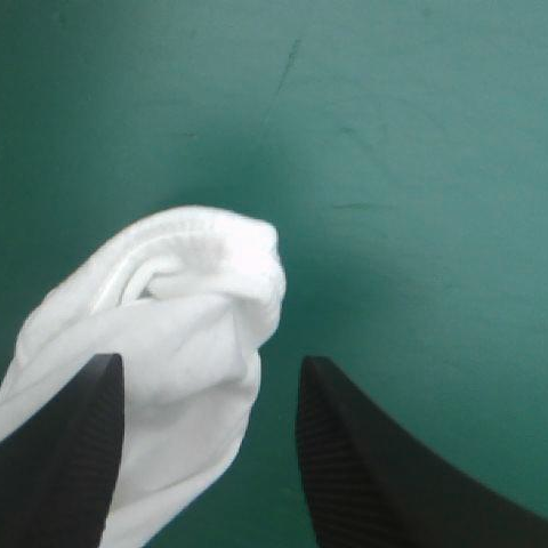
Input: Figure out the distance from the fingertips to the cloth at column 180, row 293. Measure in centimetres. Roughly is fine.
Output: 3 cm.
